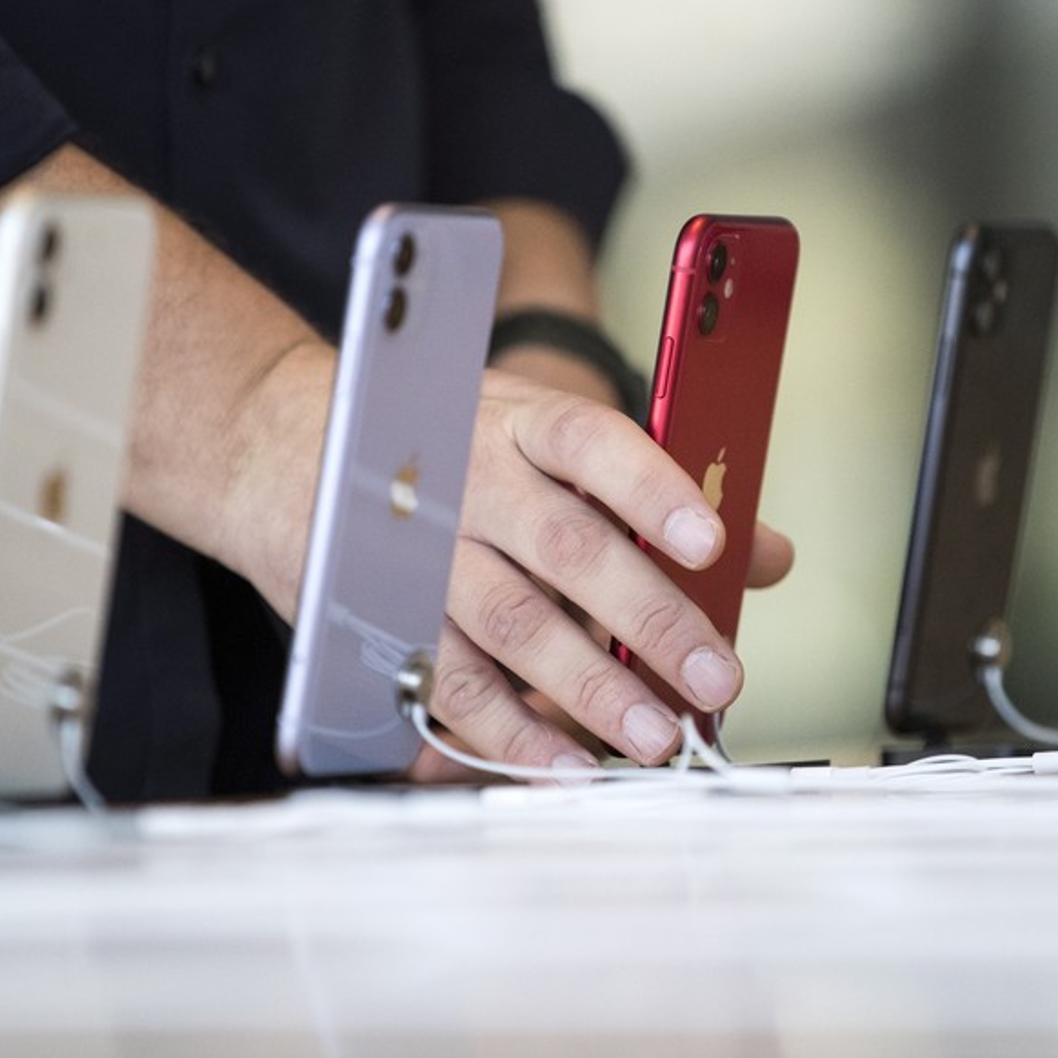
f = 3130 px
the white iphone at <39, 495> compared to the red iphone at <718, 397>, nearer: white iphone
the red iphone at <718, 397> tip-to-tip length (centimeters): 15
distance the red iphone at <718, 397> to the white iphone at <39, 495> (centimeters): 23
